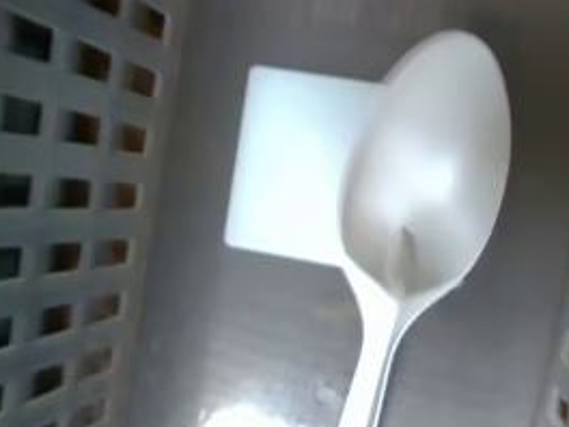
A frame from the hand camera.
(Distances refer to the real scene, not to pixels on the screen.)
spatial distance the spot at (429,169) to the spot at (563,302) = 46 mm.
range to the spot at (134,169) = 170 mm.
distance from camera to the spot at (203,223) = 175 mm.
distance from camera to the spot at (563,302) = 159 mm.
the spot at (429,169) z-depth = 152 mm.
